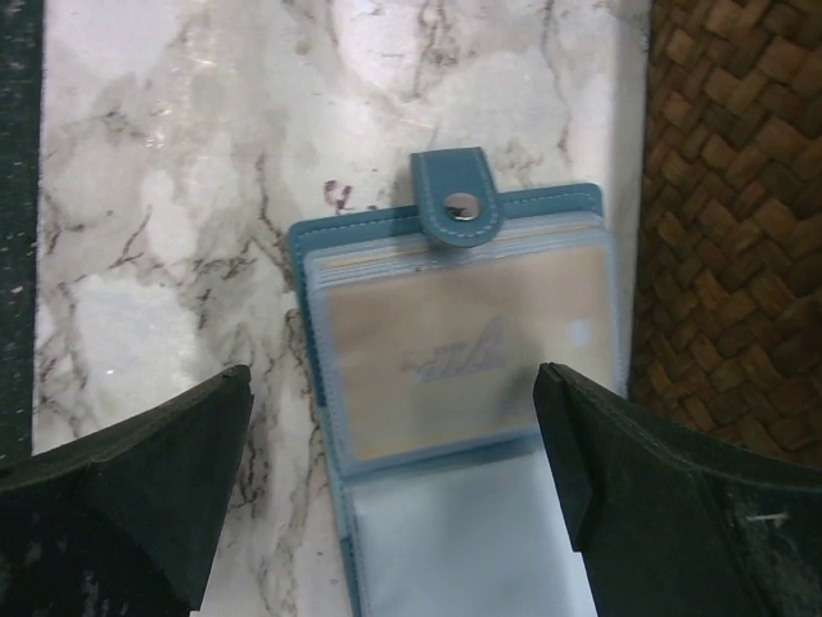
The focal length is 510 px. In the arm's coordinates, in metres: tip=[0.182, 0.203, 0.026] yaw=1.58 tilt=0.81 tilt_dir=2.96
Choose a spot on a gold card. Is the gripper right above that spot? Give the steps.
Gold card: pixel (441, 350)
Going straight down, the gripper lands at: (395, 378)
Error right in the picture: about 0.014 m
Error up in the picture: about 0.008 m
Picture right, in the arm's axes = (cos(yaw), sin(yaw)) = (cos(1.58), sin(1.58)) = (-0.009, 1.000)
Picture up, in the arm's axes = (-sin(yaw), cos(yaw)) = (-1.000, -0.009)
Move = error right * picture right + error up * picture up = 0.014 * (-0.009, 1.000) + 0.008 * (-1.000, -0.009) = (-0.008, 0.014) m
Goal = tip + move = (0.182, 0.203) + (-0.008, 0.014) = (0.174, 0.217) m
Distance to move = sqrt((-0.008)^2 + 0.014^2) = 0.016 m
Lined up (within 0.02 m)? 0.016 < 0.02, so yes
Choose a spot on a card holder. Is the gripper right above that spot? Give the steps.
Card holder: pixel (438, 301)
Going straight down, the gripper lands at: (395, 378)
Error right in the picture: about 0.013 m
Error up in the picture: about 0.023 m
Picture right, in the arm's axes = (cos(yaw), sin(yaw)) = (cos(1.58), sin(1.58)) = (-0.009, 1.000)
Picture up, in the arm's axes = (-sin(yaw), cos(yaw)) = (-1.000, -0.009)
Move = error right * picture right + error up * picture up = 0.013 * (-0.009, 1.000) + 0.023 * (-1.000, -0.009) = (-0.023, 0.013) m
Goal = tip + move = (0.182, 0.203) + (-0.023, 0.013) = (0.159, 0.216) m
Distance to move = sqrt((-0.023)^2 + 0.013^2) = 0.026 m
Lined up (within 0.02 m)? 0.026 >= 0.02, so no
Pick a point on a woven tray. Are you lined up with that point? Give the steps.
Woven tray: pixel (728, 277)
Going straight down, the gripper lands at: (395, 378)
Error right in the picture: about 0.086 m
Error up in the picture: about 0.029 m
Picture right, in the arm's axes = (cos(yaw), sin(yaw)) = (cos(1.58), sin(1.58)) = (-0.009, 1.000)
Picture up, in the arm's axes = (-sin(yaw), cos(yaw)) = (-1.000, -0.009)
Move = error right * picture right + error up * picture up = 0.086 * (-0.009, 1.000) + 0.029 * (-1.000, -0.009) = (-0.030, 0.086) m
Goal = tip + move = (0.182, 0.203) + (-0.030, 0.086) = (0.152, 0.289) m
Distance to move = sqrt((-0.030)^2 + 0.086^2) = 0.091 m
Lined up (within 0.02 m)? 0.091 >= 0.02, so no
